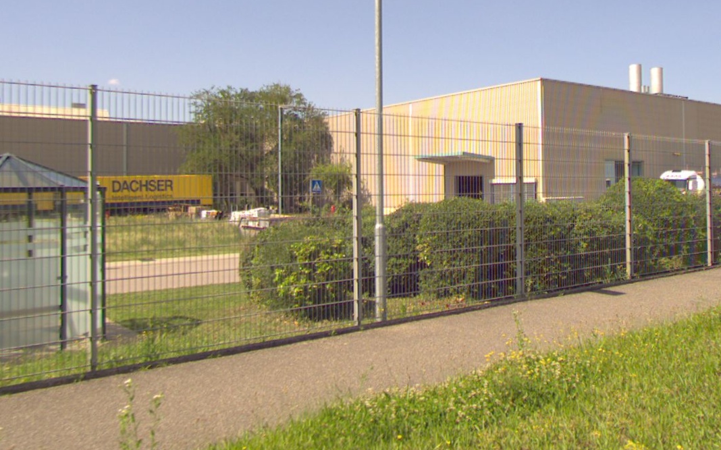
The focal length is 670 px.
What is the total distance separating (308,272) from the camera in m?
8.91

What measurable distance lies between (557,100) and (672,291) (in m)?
43.5

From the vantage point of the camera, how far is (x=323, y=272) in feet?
29.6

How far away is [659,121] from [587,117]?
33.9 ft

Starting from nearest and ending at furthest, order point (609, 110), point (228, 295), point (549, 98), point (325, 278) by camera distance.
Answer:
point (325, 278), point (228, 295), point (549, 98), point (609, 110)

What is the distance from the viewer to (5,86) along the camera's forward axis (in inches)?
186

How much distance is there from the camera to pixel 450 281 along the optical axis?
10.3m

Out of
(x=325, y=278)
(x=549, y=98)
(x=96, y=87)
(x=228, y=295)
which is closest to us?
(x=96, y=87)

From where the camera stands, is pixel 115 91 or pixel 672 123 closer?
pixel 115 91

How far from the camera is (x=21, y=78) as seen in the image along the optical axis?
187 inches

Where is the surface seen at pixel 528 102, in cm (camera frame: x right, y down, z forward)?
(1262, -887, 4942)

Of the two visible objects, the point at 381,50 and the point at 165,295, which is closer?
the point at 381,50

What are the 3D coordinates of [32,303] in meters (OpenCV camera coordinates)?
(-4.62, 1.05, 9.77)

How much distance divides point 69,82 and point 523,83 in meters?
48.0

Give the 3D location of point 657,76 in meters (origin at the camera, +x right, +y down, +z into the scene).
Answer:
(34.85, -16.70, 76.14)

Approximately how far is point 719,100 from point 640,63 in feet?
41.3

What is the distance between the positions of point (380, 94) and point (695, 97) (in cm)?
6286

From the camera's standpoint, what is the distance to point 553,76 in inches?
1932

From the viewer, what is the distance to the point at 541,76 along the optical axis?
48.4 m

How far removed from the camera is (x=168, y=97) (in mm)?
5386

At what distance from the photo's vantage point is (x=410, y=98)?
60.7 meters

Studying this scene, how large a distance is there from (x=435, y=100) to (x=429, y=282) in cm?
4893
